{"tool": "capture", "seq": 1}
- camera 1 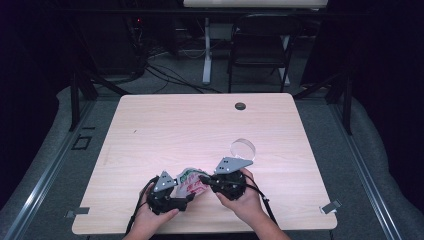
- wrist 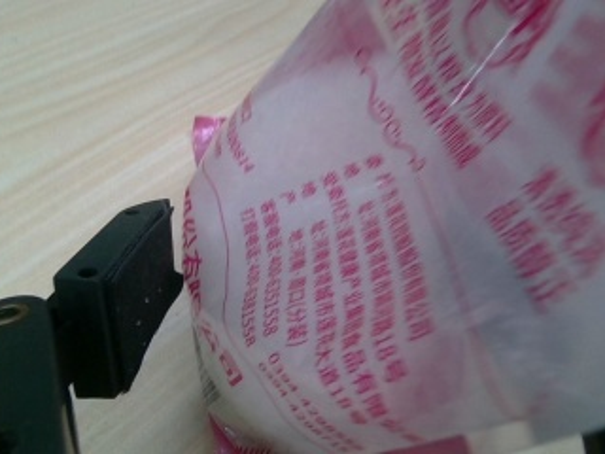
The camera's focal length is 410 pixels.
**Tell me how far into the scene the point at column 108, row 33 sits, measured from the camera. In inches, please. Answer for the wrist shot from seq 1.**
approximately 8.5 inches

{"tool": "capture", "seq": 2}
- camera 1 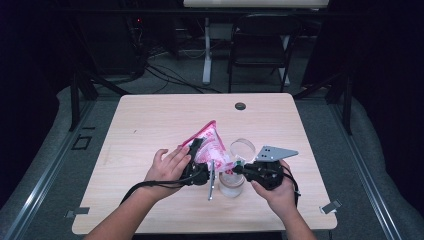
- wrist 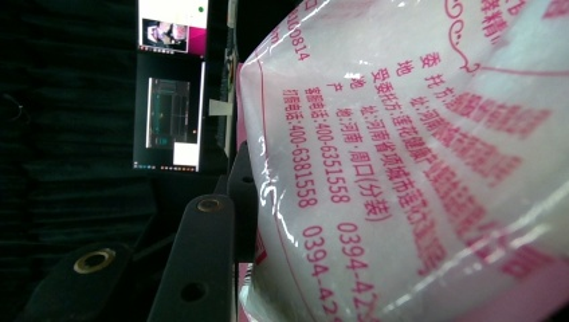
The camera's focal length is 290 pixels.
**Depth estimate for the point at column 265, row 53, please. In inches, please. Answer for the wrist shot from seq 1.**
approximately 8.9 inches

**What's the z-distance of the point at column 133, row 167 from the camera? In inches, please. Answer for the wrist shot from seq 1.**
approximately 6.7 inches

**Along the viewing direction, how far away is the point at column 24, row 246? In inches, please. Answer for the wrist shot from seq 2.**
approximately 78.7 inches

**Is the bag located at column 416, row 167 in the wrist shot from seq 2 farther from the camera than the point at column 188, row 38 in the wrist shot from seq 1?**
no

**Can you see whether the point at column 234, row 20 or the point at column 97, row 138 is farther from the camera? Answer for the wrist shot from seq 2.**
the point at column 97, row 138

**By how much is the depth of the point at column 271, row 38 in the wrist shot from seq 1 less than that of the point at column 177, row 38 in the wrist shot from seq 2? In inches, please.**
60.9 inches

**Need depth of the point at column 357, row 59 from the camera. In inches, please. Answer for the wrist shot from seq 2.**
approximately 4.8 inches

